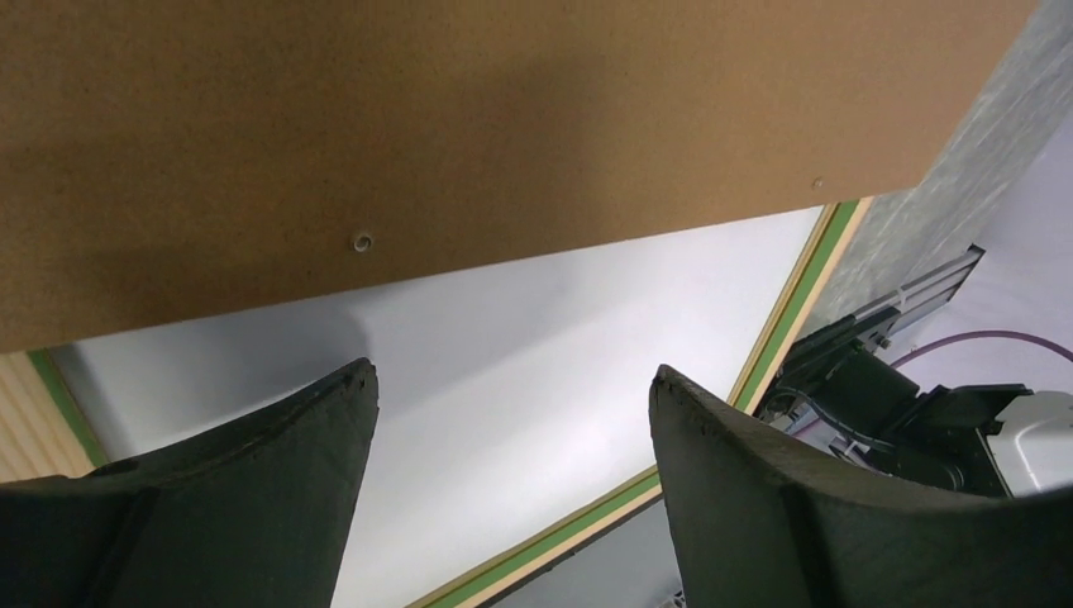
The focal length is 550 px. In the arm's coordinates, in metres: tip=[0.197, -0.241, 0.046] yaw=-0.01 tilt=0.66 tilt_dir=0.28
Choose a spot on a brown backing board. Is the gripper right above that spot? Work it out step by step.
Brown backing board: at (233, 132)
Spot straight below the gripper: (458, 313)
Error right in the picture ≈ -0.045 m
Error up in the picture ≈ 0.073 m
Picture right, in the arm's axes = (cos(yaw), sin(yaw)) = (cos(-0.01), sin(-0.01)) = (1.000, -0.010)
Picture up, in the arm's axes = (-sin(yaw), cos(yaw)) = (0.010, 1.000)
Move = error right × picture right + error up × picture up = -0.045 × (1.000, -0.010) + 0.073 × (0.010, 1.000) = (-0.044, 0.073) m
Target = tip + move = (0.197, -0.241) + (-0.044, 0.073) = (0.153, -0.168) m
Length of the move = √((-0.044)² + 0.073²) = 0.085 m
Lined up (within 0.02 m)? 0.085 ≥ 0.02, so no
